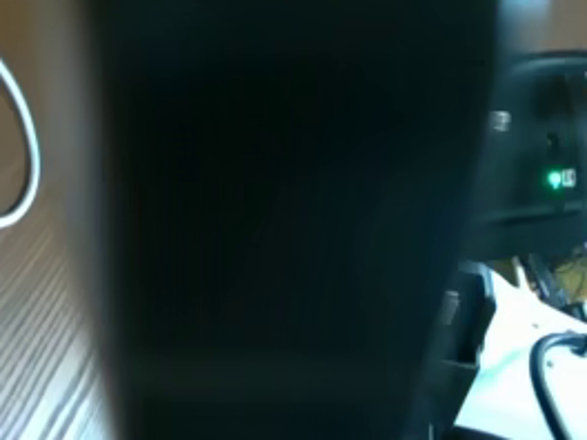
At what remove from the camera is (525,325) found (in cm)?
30.7

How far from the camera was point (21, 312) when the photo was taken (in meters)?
0.559

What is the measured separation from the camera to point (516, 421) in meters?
0.325

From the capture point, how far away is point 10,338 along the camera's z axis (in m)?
0.540

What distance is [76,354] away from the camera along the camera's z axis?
0.592 meters

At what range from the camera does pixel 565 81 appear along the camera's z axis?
226mm

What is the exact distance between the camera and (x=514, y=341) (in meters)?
0.304

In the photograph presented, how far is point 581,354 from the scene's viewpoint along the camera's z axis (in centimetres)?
31.4
